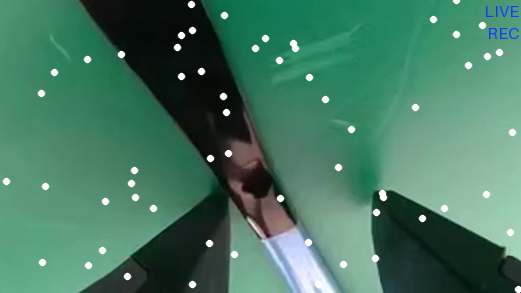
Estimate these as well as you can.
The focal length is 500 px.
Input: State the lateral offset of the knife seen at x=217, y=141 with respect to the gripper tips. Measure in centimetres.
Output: 1.7 centimetres to the left.
